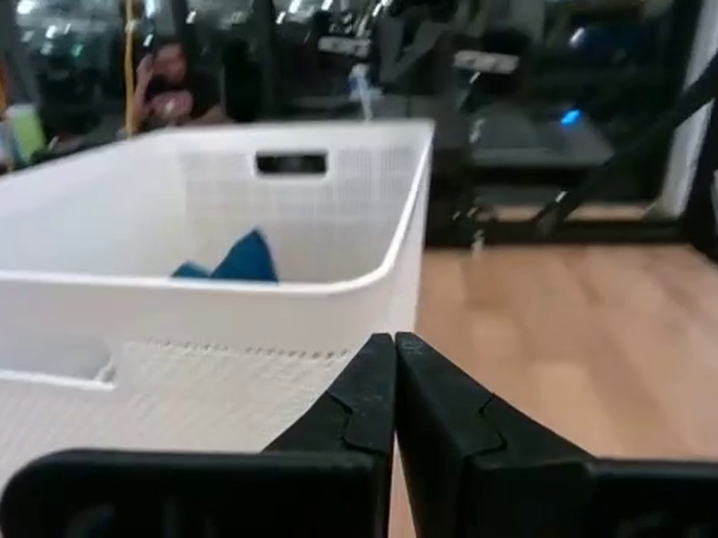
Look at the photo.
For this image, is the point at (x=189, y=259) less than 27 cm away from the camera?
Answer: No
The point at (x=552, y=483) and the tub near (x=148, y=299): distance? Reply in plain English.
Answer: Straight-line distance, the point at (x=552, y=483) to the tub near (x=148, y=299): 14.6 cm.
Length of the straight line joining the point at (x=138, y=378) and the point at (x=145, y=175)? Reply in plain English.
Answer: The actual distance between the point at (x=138, y=378) and the point at (x=145, y=175) is close to 35.3 cm.
